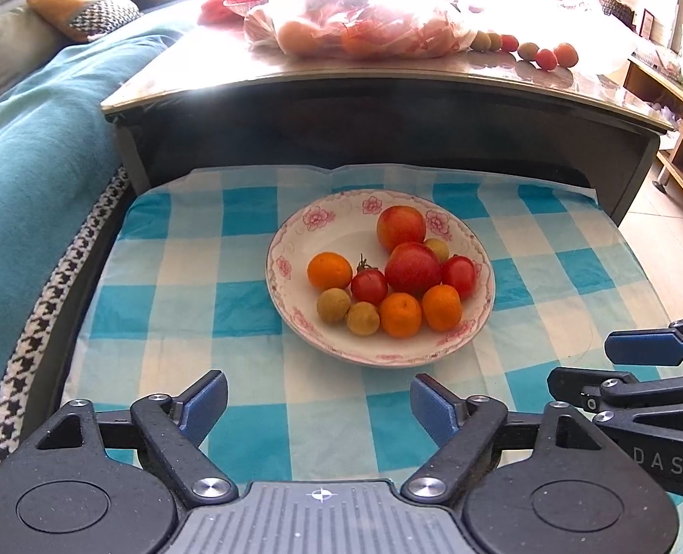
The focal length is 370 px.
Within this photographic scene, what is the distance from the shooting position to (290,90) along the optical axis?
281mm

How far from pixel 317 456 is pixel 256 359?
8.8 centimetres

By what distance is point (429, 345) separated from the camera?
0.26 meters

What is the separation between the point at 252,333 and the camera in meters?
0.28

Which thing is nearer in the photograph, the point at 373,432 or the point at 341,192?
the point at 373,432

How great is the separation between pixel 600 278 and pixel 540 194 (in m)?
0.13

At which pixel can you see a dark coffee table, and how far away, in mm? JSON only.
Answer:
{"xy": [371, 87], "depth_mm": 284}

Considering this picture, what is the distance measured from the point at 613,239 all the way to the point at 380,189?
292 mm

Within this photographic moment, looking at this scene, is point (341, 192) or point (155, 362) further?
point (341, 192)

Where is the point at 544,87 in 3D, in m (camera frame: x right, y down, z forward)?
(0.198, -0.185, 0.281)

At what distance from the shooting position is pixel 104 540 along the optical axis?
0.04 metres

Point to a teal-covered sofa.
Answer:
(19, 150)

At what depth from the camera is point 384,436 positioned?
23.3cm

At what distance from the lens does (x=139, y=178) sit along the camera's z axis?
1.093 ft

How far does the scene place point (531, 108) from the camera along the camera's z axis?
0.32 m

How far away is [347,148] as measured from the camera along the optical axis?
34.9 centimetres

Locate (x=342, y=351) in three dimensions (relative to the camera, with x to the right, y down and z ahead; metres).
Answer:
(0.001, 0.050, 0.243)

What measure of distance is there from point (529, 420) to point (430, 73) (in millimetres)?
285

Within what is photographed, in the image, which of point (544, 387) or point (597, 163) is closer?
point (544, 387)
